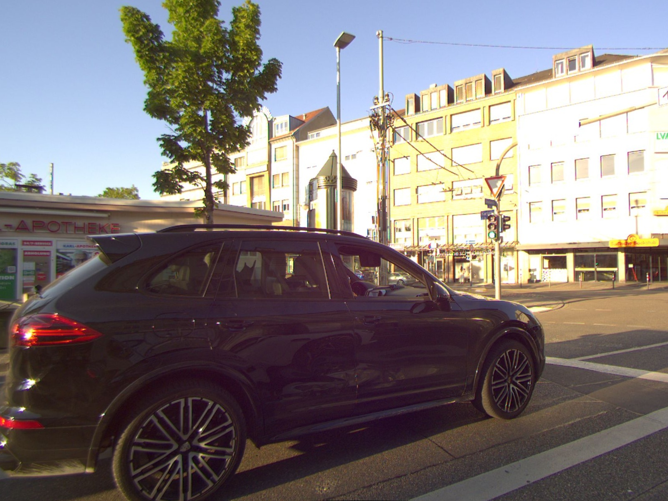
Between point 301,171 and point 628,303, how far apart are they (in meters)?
42.0

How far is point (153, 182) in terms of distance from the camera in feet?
32.0

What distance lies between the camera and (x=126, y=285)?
8.26 ft

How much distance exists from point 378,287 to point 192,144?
22.9 feet

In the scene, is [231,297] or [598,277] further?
[598,277]

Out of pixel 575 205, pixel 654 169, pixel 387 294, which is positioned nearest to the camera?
pixel 387 294

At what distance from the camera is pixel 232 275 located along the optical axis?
2.98 meters

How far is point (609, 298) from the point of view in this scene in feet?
50.5

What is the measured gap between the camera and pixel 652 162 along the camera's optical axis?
29006 mm

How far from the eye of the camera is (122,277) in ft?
8.13

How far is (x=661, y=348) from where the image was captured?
21.3ft

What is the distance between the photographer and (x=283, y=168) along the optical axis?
52681 mm

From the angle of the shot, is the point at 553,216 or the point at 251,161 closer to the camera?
the point at 553,216

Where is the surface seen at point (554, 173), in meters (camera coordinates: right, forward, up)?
(21.52, 38.78, 7.24)

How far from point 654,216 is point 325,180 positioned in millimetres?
28242

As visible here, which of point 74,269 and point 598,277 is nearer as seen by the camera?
point 74,269

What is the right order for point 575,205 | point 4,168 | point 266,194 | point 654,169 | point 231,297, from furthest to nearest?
point 266,194 → point 4,168 → point 575,205 → point 654,169 → point 231,297

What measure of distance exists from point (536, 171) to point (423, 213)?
11.4 meters

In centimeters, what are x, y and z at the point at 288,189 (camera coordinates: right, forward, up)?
(-562, 5201, 736)

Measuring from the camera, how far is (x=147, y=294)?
8.31ft

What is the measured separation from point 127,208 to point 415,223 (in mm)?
29269

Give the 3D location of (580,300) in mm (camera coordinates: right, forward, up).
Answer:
(9471, 15149, -1835)

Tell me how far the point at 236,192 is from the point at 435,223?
1199 inches
